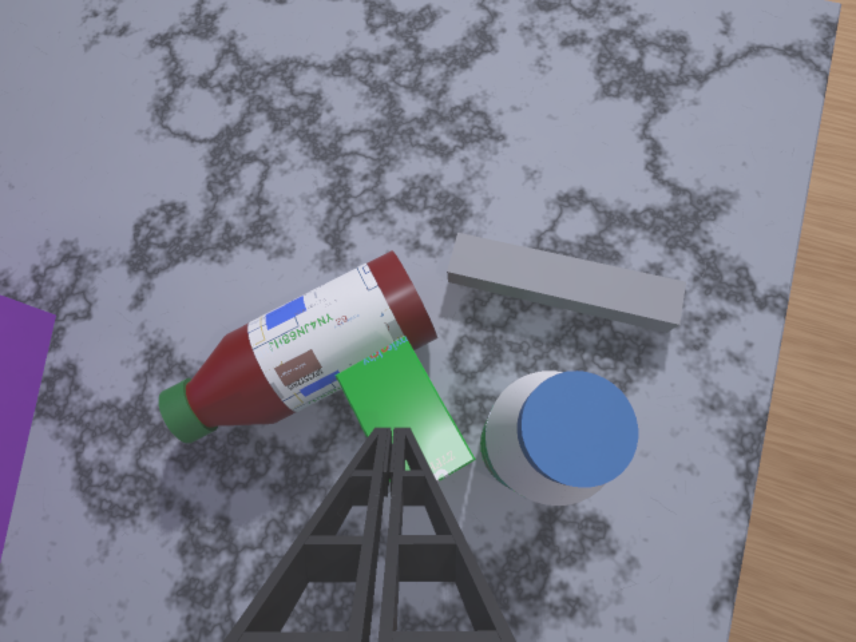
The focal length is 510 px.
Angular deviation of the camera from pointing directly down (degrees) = 16
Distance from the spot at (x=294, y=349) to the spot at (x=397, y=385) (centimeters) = 6.6
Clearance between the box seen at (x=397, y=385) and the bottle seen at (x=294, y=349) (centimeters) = 0.8
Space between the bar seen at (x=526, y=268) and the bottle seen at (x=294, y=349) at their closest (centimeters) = 2.2
